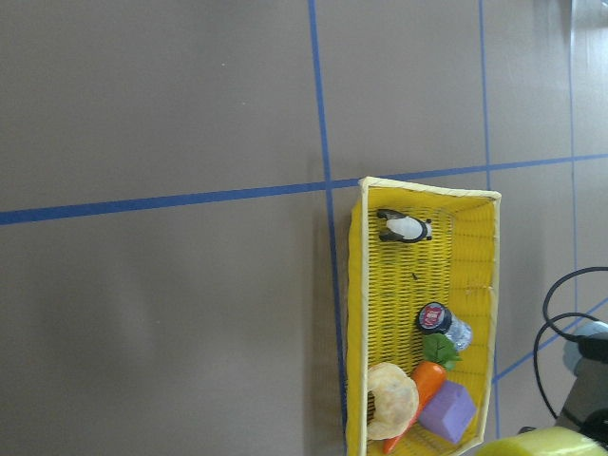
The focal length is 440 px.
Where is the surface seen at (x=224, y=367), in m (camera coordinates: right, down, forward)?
(-0.084, 0.145, 0.467)

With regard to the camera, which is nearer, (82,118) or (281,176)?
(82,118)

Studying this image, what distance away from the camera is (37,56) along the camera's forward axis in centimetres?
35.1

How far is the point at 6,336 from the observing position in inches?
13.51

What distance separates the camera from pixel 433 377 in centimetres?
64.0

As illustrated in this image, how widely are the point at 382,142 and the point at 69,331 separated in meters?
0.44

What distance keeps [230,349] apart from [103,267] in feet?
0.52

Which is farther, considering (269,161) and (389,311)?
(389,311)

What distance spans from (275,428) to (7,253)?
0.34m

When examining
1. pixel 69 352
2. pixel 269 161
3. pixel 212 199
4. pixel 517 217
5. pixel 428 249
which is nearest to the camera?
pixel 69 352

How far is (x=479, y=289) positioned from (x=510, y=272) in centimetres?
21.1

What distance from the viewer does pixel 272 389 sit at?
0.51 metres

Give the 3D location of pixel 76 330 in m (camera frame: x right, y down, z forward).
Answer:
(-0.194, 0.085, 0.375)

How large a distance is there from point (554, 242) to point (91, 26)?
994 mm

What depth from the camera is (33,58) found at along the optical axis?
349 millimetres

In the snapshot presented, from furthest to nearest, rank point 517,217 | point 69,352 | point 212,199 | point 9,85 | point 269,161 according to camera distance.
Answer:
1. point 517,217
2. point 269,161
3. point 212,199
4. point 69,352
5. point 9,85

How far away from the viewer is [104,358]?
390mm

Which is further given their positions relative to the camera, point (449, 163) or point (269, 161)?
point (449, 163)

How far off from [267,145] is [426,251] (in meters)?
0.32

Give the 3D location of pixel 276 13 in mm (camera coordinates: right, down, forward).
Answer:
(-31, -244, 496)

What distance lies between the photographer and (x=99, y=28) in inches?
14.94

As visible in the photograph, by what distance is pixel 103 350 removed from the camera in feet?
1.28

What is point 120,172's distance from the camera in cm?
39.4
